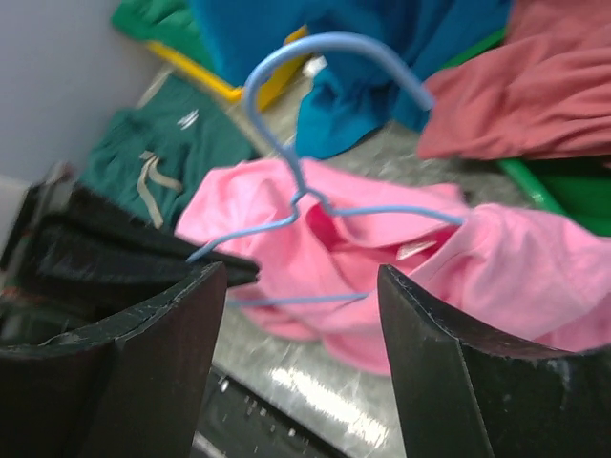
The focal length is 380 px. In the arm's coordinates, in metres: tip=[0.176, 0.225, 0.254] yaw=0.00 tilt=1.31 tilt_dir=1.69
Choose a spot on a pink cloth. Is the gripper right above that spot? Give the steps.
Pink cloth: at (531, 97)
Where the gripper would land: (417, 340)
Gap right in the image: about 0.129 m
Gap up in the image: about 0.182 m
Image right, in the arm's axes = (cos(yaw), sin(yaw)) = (cos(0.00), sin(0.00)) = (1.000, 0.000)
Image up, in the arm's axes = (-sin(yaw), cos(yaw)) = (0.000, 1.000)
Move = gap right * image right + gap up * image up = 0.129 * (1.000, 0.000) + 0.182 * (0.000, 1.000) = (0.129, 0.182) m
Goal = tip + move = (0.176, 0.225) + (0.129, 0.182) = (0.305, 0.407) m
Distance to move = sqrt(0.129^2 + 0.182^2) = 0.223 m
Lined up (within 0.02 m)? 0.223 >= 0.02, so no
